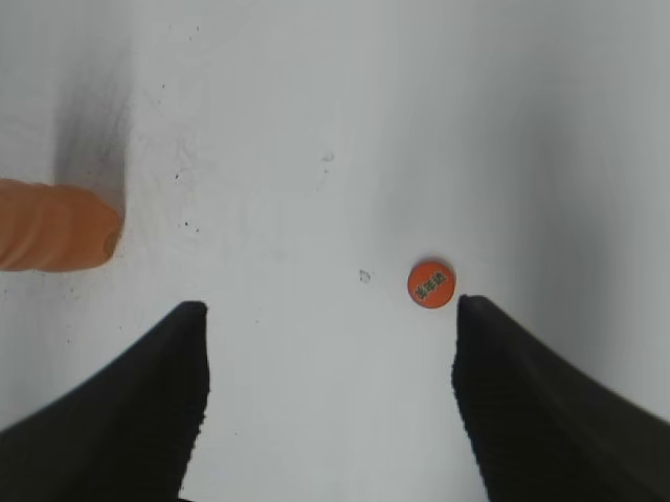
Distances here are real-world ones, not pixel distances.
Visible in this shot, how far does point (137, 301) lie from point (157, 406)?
0.992 feet

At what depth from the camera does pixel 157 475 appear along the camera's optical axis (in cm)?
8.9

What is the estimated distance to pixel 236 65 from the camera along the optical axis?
35.8cm

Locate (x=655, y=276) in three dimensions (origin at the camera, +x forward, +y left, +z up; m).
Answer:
(0.299, -0.184, -0.026)

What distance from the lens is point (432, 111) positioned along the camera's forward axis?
32.8cm

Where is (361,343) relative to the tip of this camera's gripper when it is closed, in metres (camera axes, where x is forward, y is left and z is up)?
(0.214, -0.017, -0.048)

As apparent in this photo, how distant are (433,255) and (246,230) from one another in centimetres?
12.8

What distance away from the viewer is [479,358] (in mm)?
102

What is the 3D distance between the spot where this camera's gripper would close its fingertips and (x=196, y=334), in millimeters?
32

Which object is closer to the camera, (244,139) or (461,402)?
(461,402)

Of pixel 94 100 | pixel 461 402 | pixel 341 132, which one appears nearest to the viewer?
pixel 461 402

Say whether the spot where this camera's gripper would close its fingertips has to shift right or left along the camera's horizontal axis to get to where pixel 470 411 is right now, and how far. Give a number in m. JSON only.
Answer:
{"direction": "right", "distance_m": 0.029}

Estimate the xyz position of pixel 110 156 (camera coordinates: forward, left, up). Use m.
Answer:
(0.377, 0.166, 0.055)

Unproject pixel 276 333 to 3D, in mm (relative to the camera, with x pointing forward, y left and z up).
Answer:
(348, 41, -69)

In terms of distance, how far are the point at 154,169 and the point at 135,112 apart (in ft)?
0.147

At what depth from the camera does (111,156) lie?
0.377m

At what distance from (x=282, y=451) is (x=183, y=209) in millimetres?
179

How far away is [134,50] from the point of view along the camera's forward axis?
375 millimetres

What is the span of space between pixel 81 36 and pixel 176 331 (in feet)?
1.199

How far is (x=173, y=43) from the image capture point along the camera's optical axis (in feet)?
1.209

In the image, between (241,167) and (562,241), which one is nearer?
(562,241)

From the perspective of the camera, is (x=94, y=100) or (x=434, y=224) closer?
(x=434, y=224)

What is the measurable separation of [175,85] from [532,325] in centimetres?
28.9

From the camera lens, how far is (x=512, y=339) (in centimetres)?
9.6

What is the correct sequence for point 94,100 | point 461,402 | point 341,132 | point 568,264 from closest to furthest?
1. point 461,402
2. point 568,264
3. point 341,132
4. point 94,100

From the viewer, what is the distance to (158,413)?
9.0 centimetres

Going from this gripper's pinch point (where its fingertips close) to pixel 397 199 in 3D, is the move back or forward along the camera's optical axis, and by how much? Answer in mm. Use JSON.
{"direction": "forward", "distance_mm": 211}
